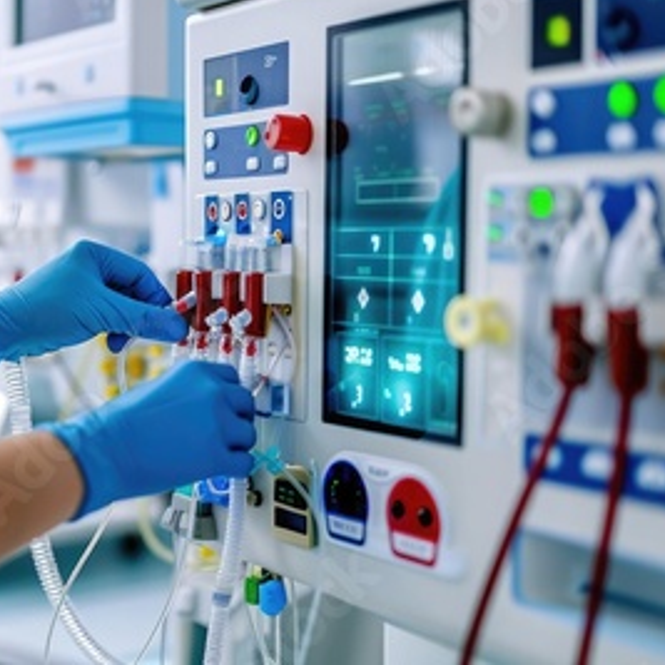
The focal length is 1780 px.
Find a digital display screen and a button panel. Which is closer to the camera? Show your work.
Digital display screen: pixel (394, 222), depth ~ 125.5 cm
Button panel: pixel (598, 469), depth ~ 110.2 cm
Compare the depths: 110.2 < 125.5
Closer: button panel
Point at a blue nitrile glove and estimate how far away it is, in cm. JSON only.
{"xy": [53, 312], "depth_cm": 144.7}
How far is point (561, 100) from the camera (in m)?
1.119
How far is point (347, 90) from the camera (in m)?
1.290
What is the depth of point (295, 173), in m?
1.325
